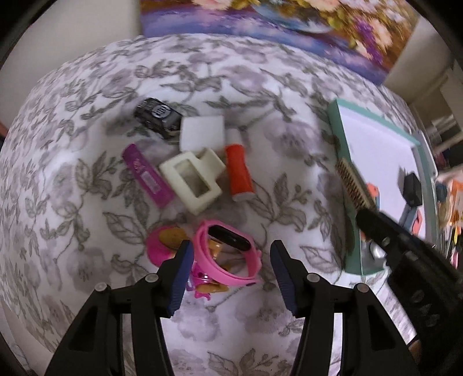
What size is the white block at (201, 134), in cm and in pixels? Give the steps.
True span ≈ 4.3 cm
Edge pixels: (179, 135), (225, 133)
Span in the image = √((225 - 179)² + (135 - 133)²) = 46 px
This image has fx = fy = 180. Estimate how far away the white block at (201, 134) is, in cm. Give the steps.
Depth = focal length · true span / span in the image = 180 · 4.3 / 46 = 16.8 cm
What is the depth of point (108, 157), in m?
0.172
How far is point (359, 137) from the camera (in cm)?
20.8
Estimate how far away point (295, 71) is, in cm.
23.0
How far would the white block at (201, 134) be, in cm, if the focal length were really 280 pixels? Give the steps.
Depth = focal length · true span / span in the image = 280 · 4.3 / 46 = 26.2 cm
